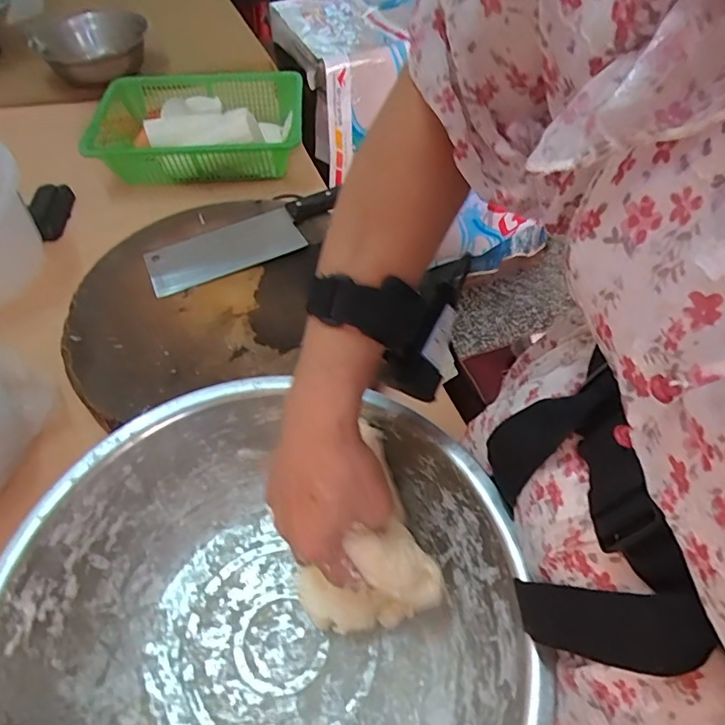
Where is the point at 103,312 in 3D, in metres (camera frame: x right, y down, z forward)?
(-0.277, -0.054, 0.544)

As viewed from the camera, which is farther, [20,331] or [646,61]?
[20,331]

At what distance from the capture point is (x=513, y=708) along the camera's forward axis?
294 millimetres

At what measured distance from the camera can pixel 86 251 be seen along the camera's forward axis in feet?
2.254

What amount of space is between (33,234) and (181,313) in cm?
28.3

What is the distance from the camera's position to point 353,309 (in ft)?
0.914

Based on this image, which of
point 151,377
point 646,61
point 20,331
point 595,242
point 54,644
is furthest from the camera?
point 20,331

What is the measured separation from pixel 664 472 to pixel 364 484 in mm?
164

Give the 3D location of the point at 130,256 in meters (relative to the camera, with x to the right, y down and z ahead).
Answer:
(-0.274, -0.125, 0.601)

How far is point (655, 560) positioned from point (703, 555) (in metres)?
0.052

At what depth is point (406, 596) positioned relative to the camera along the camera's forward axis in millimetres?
339

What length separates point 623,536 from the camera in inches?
8.02

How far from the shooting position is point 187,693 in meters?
0.371

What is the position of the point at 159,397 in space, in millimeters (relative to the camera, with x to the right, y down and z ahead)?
(-196, 34, 490)

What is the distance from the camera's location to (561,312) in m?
1.560

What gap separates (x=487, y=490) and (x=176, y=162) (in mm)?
630

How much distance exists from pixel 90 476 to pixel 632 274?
0.369m

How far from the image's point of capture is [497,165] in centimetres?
26.4

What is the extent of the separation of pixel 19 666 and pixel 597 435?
369 mm

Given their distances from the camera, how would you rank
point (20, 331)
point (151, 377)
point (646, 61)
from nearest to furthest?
point (646, 61), point (151, 377), point (20, 331)

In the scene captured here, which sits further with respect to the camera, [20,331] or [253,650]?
[20,331]

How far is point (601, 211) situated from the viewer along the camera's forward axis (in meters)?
0.192

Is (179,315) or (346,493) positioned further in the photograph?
(179,315)
